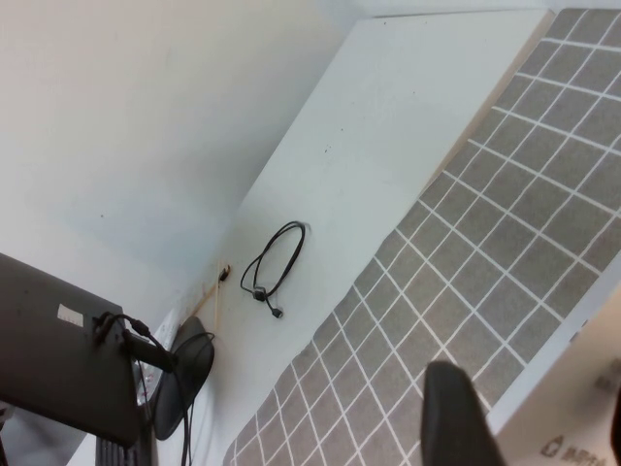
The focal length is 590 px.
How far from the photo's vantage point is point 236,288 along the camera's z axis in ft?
3.036

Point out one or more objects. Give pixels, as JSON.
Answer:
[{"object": "black cable", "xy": [276, 258]}, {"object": "page", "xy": [592, 387]}]

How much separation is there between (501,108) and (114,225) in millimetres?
820

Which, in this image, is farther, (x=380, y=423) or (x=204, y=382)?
(x=204, y=382)

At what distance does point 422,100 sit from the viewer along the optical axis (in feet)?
2.284

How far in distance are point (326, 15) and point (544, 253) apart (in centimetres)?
78.0

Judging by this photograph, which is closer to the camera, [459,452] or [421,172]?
[459,452]

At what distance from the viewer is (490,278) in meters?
0.460

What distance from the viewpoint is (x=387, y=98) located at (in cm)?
78.4

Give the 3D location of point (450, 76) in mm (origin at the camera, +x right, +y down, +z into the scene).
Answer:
(160, -191, 666)

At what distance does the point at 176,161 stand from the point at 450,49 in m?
0.600

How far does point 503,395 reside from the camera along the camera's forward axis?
0.390 m

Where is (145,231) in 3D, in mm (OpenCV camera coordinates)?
(-324, -28, 1170)

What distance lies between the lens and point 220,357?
847mm

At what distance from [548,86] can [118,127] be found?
0.785 metres

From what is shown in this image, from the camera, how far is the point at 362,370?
54.5 cm

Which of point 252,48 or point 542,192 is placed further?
point 252,48

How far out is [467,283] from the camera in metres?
0.479
